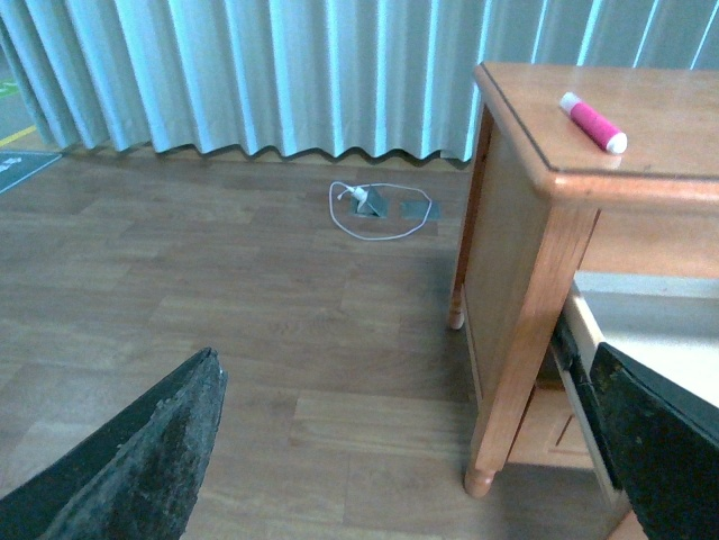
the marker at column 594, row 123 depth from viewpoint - 38.7 cm.
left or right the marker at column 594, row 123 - Right.
